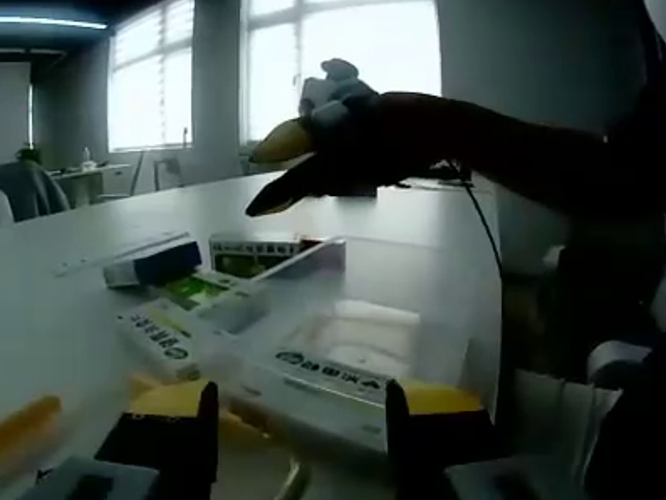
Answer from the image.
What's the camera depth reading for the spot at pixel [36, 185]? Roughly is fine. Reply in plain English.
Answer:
That's 976 mm.
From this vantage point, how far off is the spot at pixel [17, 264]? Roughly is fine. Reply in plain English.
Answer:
Approximately 448 mm.
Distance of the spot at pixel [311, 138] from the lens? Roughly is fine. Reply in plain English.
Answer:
Roughly 291 mm from the viewpoint.
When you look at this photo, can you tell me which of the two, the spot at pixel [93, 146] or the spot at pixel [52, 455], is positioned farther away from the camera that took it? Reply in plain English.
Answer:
The spot at pixel [93, 146] is the more distant one.
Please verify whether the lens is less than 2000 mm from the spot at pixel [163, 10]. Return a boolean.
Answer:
false
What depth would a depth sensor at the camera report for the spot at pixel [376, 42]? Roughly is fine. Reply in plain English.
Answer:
It's roughly 2290 mm from the lens.
